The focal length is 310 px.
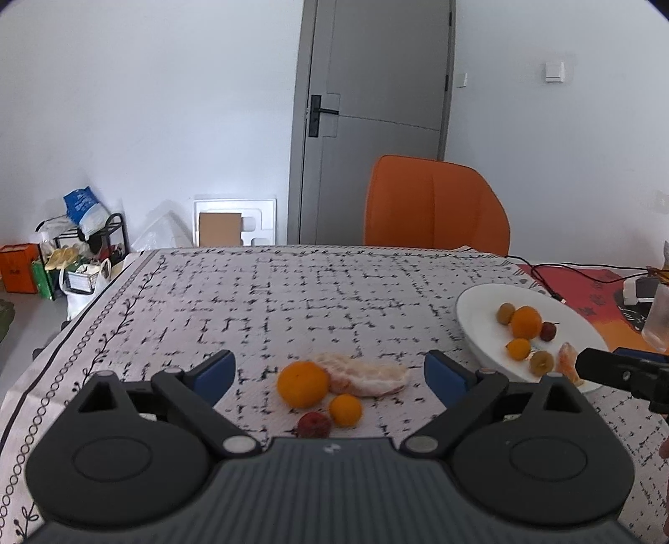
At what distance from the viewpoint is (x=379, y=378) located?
0.24m

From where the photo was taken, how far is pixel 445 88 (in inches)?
58.23

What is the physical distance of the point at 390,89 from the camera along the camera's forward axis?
1454mm

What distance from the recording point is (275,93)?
1.39m

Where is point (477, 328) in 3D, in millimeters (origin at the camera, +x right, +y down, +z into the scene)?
(162, 54, 317)

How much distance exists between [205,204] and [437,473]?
1.75m

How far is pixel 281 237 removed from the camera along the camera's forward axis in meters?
1.75

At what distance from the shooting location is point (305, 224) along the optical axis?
5.695 feet

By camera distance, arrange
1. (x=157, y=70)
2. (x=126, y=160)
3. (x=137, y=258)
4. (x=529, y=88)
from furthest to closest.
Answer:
1. (x=126, y=160)
2. (x=157, y=70)
3. (x=529, y=88)
4. (x=137, y=258)

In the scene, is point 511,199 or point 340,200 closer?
point 511,199

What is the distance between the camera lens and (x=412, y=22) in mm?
1268

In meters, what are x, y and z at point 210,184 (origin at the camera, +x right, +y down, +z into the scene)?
(-0.663, -0.523, 1.561)

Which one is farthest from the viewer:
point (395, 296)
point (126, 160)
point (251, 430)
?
point (126, 160)

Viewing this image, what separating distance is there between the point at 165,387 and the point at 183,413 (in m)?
0.01

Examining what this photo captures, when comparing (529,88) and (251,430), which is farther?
(529,88)

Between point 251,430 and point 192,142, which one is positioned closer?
point 251,430

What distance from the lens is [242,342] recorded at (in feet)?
0.94

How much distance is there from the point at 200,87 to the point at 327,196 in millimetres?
947

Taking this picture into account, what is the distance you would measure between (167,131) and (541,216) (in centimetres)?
182.7

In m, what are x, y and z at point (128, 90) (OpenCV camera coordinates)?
(-1.127, -1.052, 1.209)

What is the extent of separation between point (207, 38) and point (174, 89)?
0.33m

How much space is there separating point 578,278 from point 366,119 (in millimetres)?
1356

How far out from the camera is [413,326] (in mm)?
337
